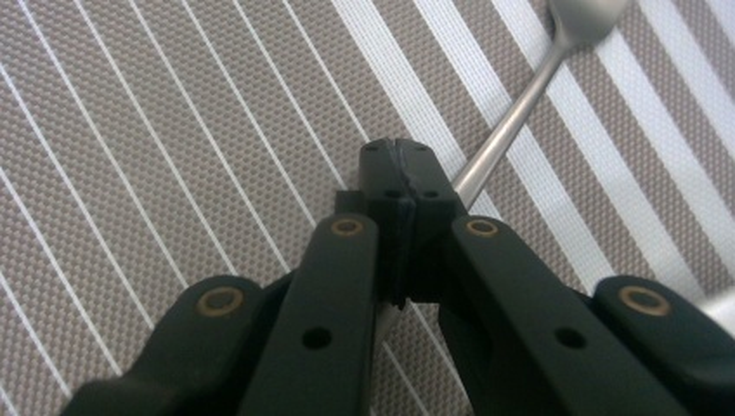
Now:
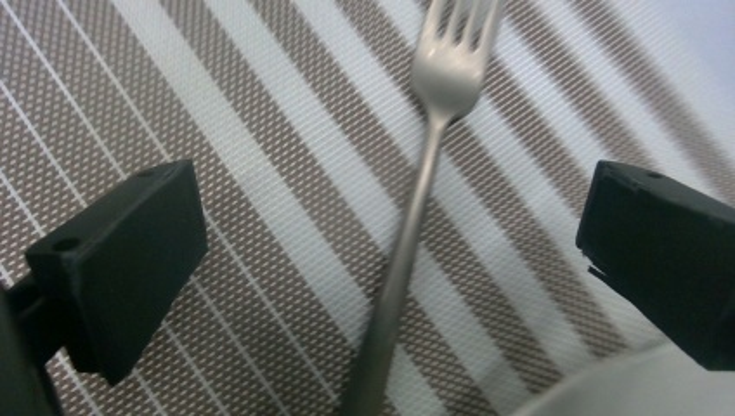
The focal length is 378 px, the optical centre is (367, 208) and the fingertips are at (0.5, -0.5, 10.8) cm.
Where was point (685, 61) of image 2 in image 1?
out of view
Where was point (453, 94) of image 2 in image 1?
[587, 19]
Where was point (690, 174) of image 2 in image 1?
out of view
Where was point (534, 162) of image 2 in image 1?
[666, 111]
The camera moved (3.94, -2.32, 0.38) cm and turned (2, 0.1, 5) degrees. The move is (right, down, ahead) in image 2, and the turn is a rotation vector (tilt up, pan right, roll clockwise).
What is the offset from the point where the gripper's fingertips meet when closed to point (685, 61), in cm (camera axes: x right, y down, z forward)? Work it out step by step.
Same point in image 1: out of view, so can't triangulate
Depth ≈ 12.9 cm
Right of the camera ≈ 11.0 cm
Down from the camera ≈ -5.1 cm
Offset = (right, down, depth) − fingertips = (11.0, -5.1, 12.9) − (0.5, -0.5, 10.8) = (10.5, -4.6, 2.1) cm
Between the fingers? no
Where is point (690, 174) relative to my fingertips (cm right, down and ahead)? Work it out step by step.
Same point in image 1: out of view, so can't triangulate
Depth ≈ 12.3 cm
Right of the camera ≈ 10.7 cm
Down from the camera ≈ -1.1 cm
Offset = (right, down, depth) − fingertips = (10.7, -1.1, 12.3) − (0.5, -0.5, 10.8) = (10.2, -0.6, 1.5) cm
Between the fingers? no
